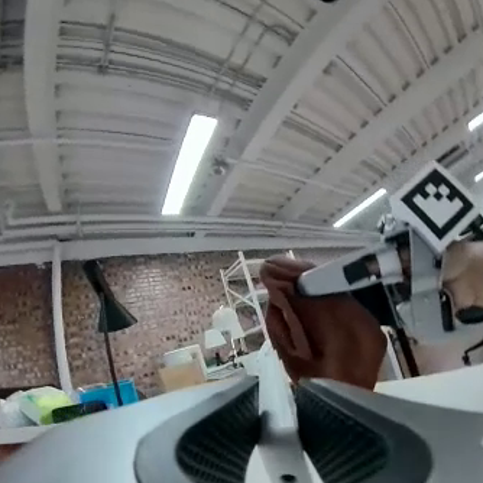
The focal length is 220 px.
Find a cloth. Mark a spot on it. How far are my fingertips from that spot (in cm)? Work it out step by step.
Where the fingertips would meet: pixel (284, 372), depth ≈ 11.0 cm
Cloth: pixel (320, 336), depth ≈ 21.1 cm
Ahead = object depth - fingertip depth = 21.1 - 11.0 = 10.1 cm
Right of the fingertips ≈ 4.3 cm
Down from the fingertips ≈ 1.2 cm
Distance = √(ahead² + right² + down²) = √(10.1² + 4.3² + 1.2²) = 11.0 cm
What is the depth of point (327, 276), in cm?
21.2
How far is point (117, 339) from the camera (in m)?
2.105
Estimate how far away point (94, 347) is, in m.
1.922
